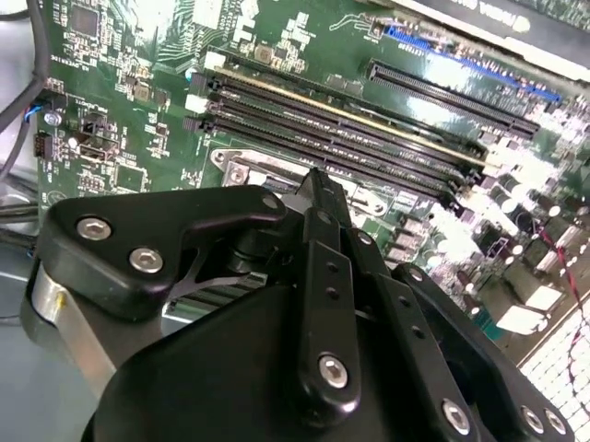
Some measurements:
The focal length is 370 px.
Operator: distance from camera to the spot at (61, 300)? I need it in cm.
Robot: roughly 7.3 cm
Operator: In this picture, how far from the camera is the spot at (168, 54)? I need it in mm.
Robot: roughly 175 mm
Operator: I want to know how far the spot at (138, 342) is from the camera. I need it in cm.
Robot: roughly 7.0 cm
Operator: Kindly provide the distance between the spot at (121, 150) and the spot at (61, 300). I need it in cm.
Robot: roughly 14.6 cm
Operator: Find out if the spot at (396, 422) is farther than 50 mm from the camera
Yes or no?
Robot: yes
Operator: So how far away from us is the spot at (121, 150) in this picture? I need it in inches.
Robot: roughly 7.9 in
